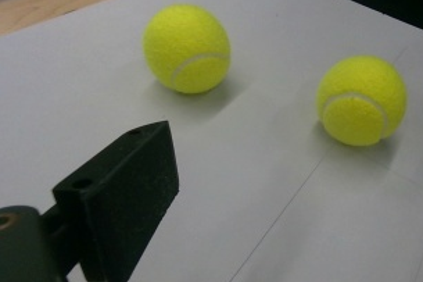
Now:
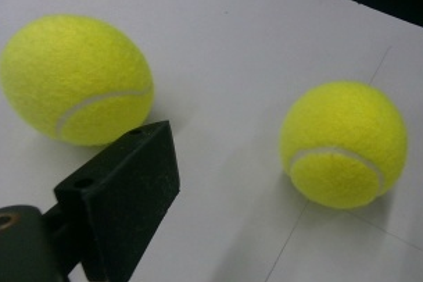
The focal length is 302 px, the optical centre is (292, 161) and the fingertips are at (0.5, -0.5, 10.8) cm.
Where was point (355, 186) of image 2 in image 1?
[367, 121]
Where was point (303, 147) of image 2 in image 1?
[333, 94]
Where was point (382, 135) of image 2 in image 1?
[387, 87]
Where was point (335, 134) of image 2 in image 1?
[355, 84]
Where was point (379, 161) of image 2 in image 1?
[384, 105]
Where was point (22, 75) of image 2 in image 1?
[162, 38]
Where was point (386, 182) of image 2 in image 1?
[388, 123]
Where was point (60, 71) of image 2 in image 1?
[183, 36]
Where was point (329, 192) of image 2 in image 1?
[349, 126]
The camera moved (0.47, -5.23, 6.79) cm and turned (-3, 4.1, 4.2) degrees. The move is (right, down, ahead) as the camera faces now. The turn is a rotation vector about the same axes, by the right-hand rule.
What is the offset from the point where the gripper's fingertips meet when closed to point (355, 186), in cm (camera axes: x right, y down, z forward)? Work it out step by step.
Match in image 1: (367, 121)
Lens distortion: small
With the camera's turn undone = (367, 121) rotated by (3, -4.1, -4.2) degrees = (341, 101)
Shift in y = 101 - 186 = -85 px
Pixels from centre = 101 - 161 = -60 px
Depth = (focal length * move down - pixels from centre * move ahead) / shift = (302 * (-5.23) - (-60) * 6.79) / (-85) = (-1579.46 - (-407.4)) / (-85) = -1172.06 / (-85) = 13.8 cm
Right of the camera = (x - centre x) * depth / focal length = (355 - 292) * 13.8 / 302 = 2.9 cm
Down from the camera = (y - centre y) * depth / focal length = (186 - 161) * 13.8 / 302 = 1.1 cm
Offset = (right, down, depth) - fingertips = (2.9, 1.1, 13.8) - (0.5, -0.5, 10.8) = (2.4, 1.6, 3.0) cm
Between the fingers? no
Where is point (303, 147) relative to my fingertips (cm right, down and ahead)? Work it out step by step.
Match in image 1: (333, 94)
Lens distortion: small
With the camera's turn undone = (333, 94) rotated by (3, -4.1, -4.2) degrees = (306, 76)
Shift in y = 76 - 147 = -71 px
Pixels from centre = 76 - 161 = -85 px
Depth = (focal length * move down - pixels from centre * move ahead) / shift = (302 * (-5.23) - (-85) * 6.79) / (-71) = (-1579.46 - (-577.15)) / (-71) = -1002.31 / (-71) = 14.1 cm
Right of the camera = (x - centre x) * depth / focal length = (303 - 292) * 14.1 / 302 = 0.5 cm
Down from the camera = (y - centre y) * depth / focal length = (147 - 161) * 14.1 / 302 = -0.7 cm
Offset = (right, down, depth) - fingertips = (0.5, -0.7, 14.1) - (0.5, -0.5, 10.8) = (0.0, -0.2, 3.3) cm
Between the fingers? no
